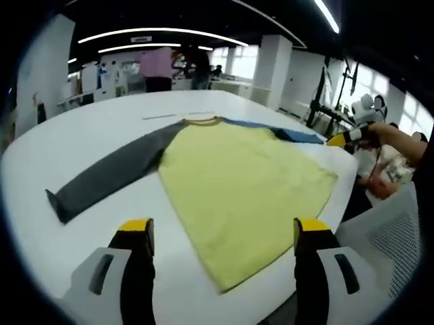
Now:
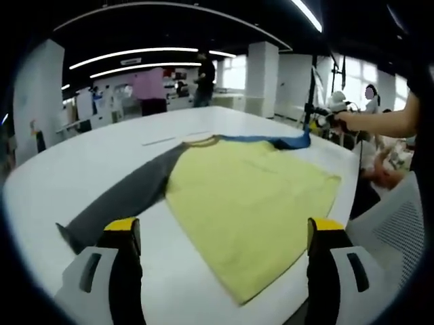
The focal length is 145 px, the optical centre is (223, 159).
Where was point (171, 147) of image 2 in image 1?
[171, 123]
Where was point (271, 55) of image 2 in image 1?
[284, 50]
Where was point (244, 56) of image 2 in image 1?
[256, 47]
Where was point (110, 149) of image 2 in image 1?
[110, 121]
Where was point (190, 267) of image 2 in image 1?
[174, 245]
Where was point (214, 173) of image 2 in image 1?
[211, 152]
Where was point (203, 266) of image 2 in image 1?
[187, 245]
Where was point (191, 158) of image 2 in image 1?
[190, 135]
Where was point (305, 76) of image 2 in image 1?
[315, 75]
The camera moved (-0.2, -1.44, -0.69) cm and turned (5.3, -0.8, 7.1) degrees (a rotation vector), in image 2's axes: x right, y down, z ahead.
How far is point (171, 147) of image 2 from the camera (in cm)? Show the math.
In image 1: (171, 123)
Lens distortion: small
Corrected for the turn = (171, 123) rotated by (-5.3, 0.8, -7.1) degrees = (171, 143)
Parallax in y = 143 − 147 = -4 px, too small to triangulate
Depth by eye ≈ 43.5 cm
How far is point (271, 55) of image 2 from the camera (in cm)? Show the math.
In image 1: (284, 50)
Lens distortion: too large to triangulate
Depth by eye ≈ 359.6 cm
